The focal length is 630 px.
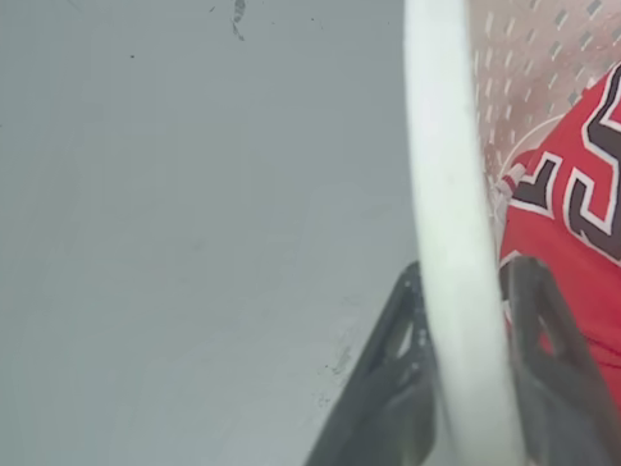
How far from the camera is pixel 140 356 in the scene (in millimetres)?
486

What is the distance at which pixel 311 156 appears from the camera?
49.6cm

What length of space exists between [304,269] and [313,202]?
0.05 metres

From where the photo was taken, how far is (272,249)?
48.5 centimetres

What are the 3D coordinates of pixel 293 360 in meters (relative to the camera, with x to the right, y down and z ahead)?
(-0.010, 0.089, 0.459)

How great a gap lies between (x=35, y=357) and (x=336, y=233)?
22.5 cm

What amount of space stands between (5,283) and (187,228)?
0.13m

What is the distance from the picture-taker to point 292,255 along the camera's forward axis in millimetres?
480

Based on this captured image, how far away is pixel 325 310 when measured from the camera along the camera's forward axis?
463mm

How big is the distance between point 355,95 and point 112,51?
0.20m

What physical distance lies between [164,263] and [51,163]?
121mm

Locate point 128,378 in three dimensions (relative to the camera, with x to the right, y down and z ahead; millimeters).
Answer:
(-122, 101, 485)

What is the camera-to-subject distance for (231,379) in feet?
1.53

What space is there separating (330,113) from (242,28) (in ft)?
0.34

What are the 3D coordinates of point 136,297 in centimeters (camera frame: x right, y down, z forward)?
(-12.0, 4.6, 49.8)

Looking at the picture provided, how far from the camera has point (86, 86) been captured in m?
0.55

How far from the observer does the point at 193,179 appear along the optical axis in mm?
512

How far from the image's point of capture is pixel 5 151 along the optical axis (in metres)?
0.55
